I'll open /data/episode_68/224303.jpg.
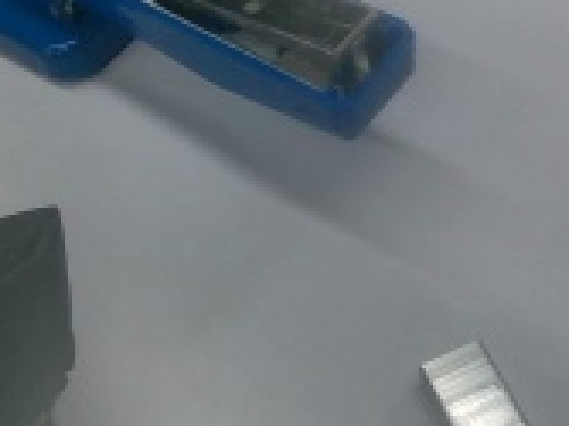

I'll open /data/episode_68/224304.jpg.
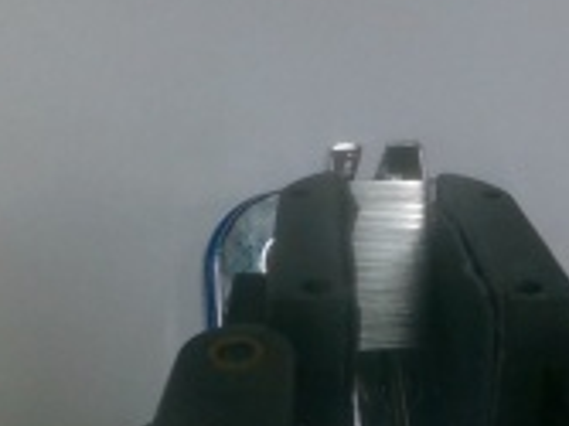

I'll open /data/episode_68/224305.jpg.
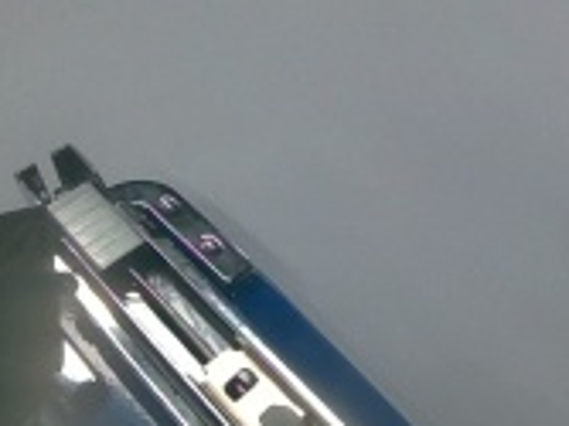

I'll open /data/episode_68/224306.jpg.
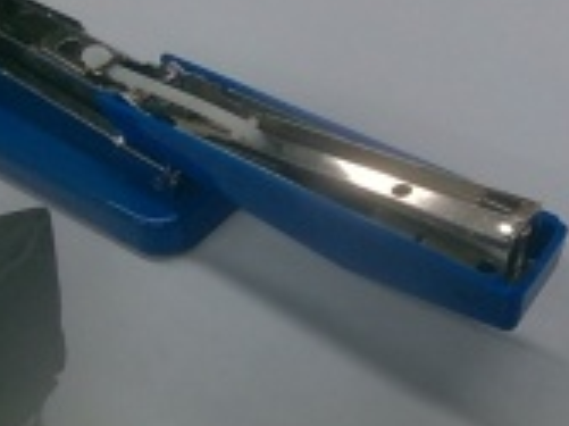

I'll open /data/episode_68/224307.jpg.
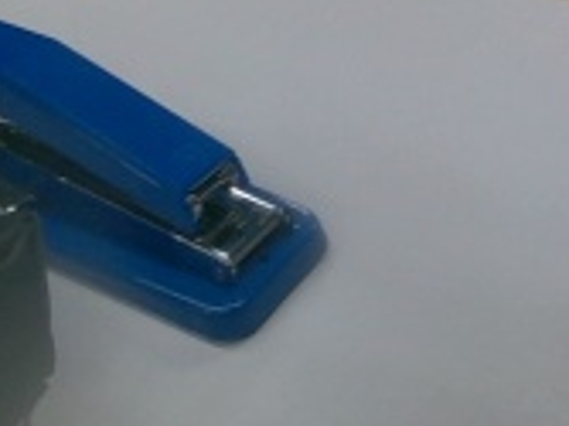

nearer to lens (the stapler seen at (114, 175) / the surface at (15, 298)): the surface at (15, 298)
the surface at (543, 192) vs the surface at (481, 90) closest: the surface at (543, 192)
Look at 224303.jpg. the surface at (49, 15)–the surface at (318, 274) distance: 10 centimetres
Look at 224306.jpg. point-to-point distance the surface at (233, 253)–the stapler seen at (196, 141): 3 centimetres
